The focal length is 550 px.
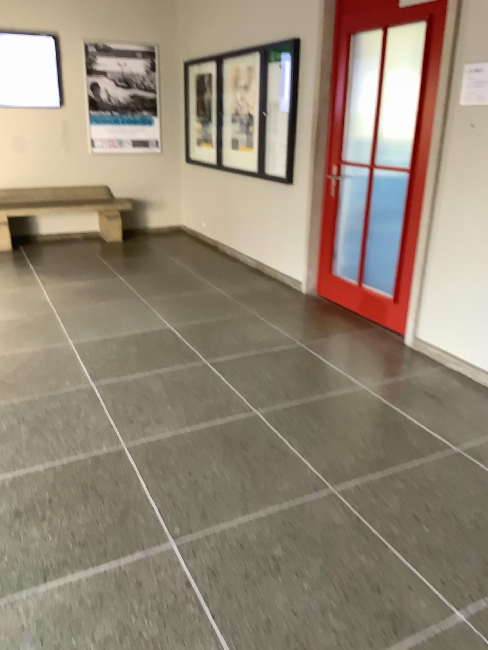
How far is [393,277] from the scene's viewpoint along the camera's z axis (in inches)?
149

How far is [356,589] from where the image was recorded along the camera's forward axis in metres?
1.77

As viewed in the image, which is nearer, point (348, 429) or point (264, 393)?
point (348, 429)

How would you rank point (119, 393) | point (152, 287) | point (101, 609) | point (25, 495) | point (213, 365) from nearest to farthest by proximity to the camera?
point (101, 609)
point (25, 495)
point (119, 393)
point (213, 365)
point (152, 287)

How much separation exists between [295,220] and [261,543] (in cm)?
325

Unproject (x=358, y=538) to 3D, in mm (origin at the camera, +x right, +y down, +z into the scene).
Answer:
(410, 779, 1980)

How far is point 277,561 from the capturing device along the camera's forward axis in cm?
188

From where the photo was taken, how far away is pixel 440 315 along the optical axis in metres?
3.40

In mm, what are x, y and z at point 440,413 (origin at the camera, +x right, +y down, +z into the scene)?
(1008, 470, 2832)

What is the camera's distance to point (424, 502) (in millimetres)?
2170

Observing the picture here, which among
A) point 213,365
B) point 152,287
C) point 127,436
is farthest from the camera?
point 152,287

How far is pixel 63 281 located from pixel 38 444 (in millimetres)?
2684

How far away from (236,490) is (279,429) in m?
0.52

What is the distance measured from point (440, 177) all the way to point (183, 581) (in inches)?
103

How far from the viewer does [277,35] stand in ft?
15.0

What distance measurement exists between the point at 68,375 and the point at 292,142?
2.70 metres

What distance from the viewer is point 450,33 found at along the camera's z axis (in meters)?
3.09

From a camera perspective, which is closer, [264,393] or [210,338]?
[264,393]

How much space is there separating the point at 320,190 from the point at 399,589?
3229 millimetres

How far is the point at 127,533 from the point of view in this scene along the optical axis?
199 centimetres

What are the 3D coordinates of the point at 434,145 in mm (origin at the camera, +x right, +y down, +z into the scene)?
(1128, -1062, 3256)

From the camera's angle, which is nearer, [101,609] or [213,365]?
[101,609]

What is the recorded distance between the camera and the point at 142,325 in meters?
3.96
